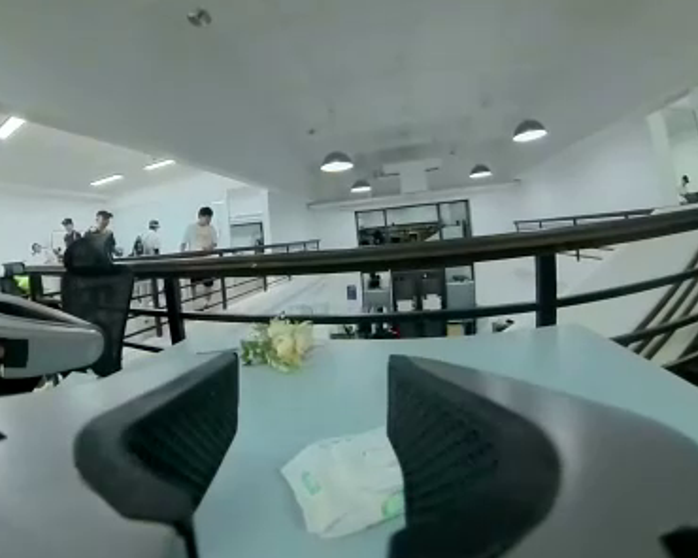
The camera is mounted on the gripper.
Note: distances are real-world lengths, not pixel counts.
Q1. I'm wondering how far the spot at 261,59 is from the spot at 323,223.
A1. 4.30 m

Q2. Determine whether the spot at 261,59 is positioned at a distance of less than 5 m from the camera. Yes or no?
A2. yes

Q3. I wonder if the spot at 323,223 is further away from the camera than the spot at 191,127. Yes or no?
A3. yes

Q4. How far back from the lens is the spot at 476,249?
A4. 0.83 m

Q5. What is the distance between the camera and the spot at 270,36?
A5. 2.35 m

